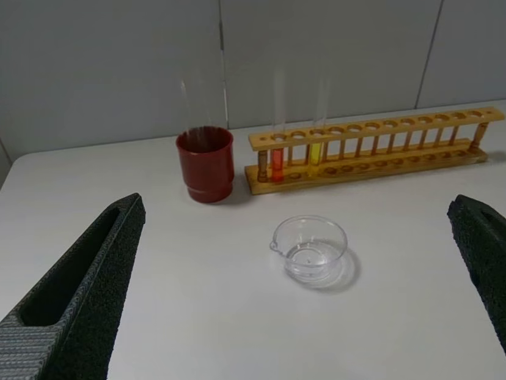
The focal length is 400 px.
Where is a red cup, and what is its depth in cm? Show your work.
Pixel: (205, 142)
Endpoints: (203, 127), (206, 202)
Size in the image = sqrt((206 - 203)^2 + (202 - 127)^2) = 75 px
Real size ≈ 11.2 cm
Distance = focal length * real size / size in the image = 400 * 11.2 / 75 = 59.7 cm
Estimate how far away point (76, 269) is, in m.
0.088
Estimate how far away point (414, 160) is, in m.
0.637
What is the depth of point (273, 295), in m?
0.456
